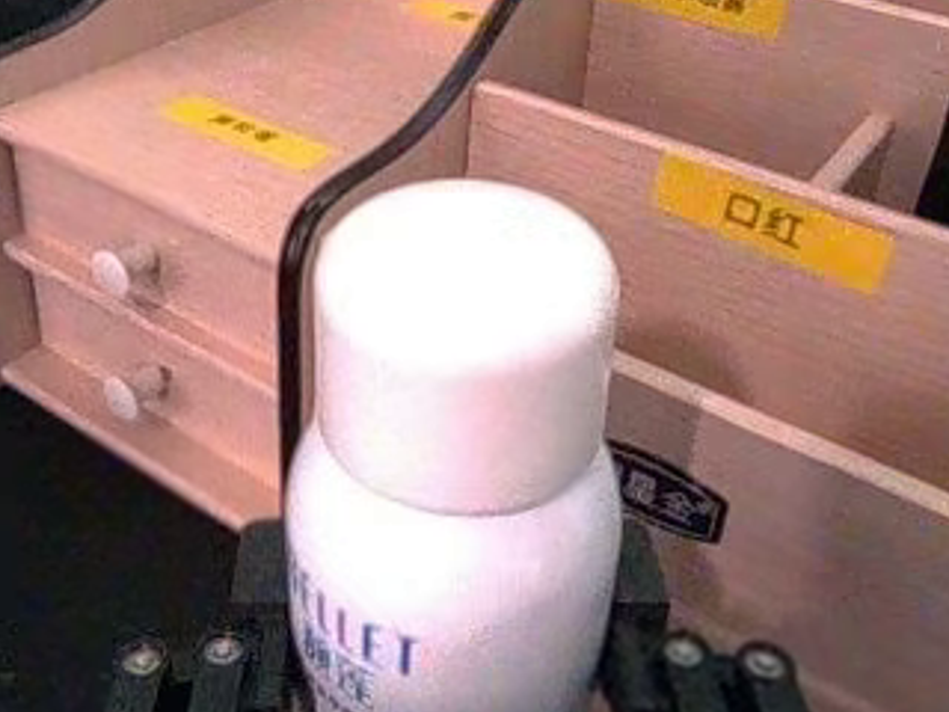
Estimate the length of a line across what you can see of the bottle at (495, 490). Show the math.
True span ≈ 3.8 cm
Edges: (289, 490), (615, 490)
Span in the image = 615 - 289 = 326 px
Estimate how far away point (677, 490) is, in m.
0.207
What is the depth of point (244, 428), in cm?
29.1
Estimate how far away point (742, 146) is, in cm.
30.3
